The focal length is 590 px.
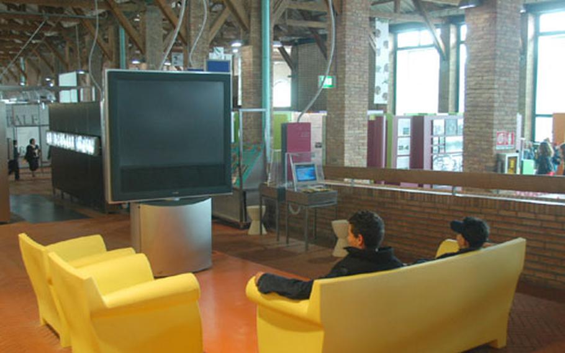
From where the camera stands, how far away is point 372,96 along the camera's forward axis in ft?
68.1

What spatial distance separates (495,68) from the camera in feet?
33.8

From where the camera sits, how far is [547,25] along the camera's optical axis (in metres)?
17.5

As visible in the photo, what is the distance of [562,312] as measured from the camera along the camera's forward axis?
521 cm

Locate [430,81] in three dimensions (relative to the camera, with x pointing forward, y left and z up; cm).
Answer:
(2112, -530, 339)

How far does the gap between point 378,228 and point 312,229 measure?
4946 mm

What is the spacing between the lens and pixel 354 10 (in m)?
12.2

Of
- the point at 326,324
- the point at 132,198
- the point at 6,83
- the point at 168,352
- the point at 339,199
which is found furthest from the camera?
the point at 6,83

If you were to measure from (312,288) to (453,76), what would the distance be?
708 inches

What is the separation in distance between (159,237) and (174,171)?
75cm

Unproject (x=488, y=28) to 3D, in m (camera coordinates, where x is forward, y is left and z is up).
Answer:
(10.36, -3.62, 2.59)

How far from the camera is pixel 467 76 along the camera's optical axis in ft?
35.4

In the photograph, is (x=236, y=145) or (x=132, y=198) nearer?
(x=132, y=198)

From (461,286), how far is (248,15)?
10550 mm

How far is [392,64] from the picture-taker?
880 inches

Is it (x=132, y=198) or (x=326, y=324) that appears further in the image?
(x=132, y=198)

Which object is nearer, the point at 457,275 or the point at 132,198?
the point at 457,275

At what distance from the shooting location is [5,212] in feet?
33.0

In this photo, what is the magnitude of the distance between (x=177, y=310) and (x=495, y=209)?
12.8ft

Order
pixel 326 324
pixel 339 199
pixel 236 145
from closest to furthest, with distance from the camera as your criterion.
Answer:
1. pixel 326 324
2. pixel 339 199
3. pixel 236 145

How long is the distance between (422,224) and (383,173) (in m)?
0.99

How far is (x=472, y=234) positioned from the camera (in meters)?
4.20

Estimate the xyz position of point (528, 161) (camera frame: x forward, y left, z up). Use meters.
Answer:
(11.41, -4.75, 0.28)
